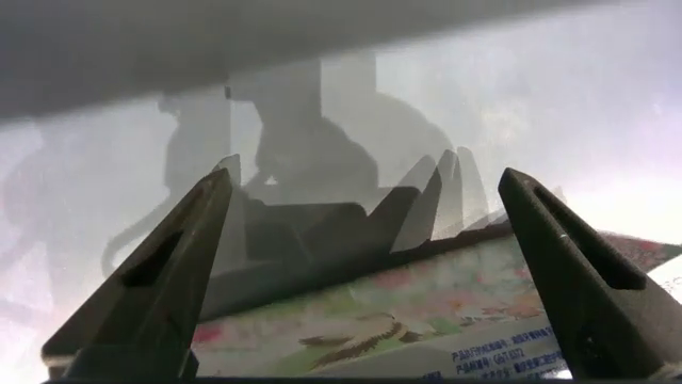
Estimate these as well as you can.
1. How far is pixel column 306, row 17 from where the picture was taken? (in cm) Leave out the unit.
16.3
